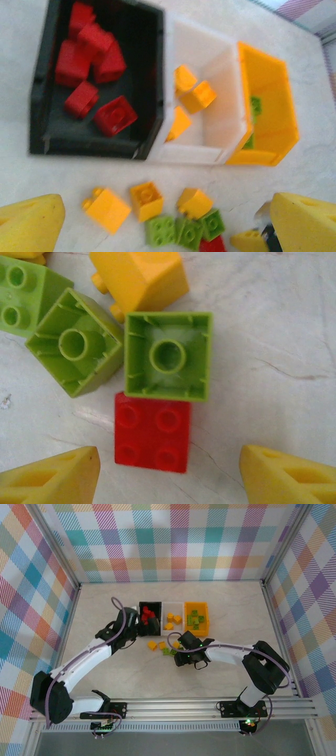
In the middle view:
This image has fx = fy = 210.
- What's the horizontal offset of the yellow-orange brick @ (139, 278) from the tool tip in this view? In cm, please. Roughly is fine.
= left: 1
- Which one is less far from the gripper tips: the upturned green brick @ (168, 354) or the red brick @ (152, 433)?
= red brick
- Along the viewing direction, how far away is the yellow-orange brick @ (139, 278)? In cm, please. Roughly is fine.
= 7
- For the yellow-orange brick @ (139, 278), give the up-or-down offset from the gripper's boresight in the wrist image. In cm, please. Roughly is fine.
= up: 7
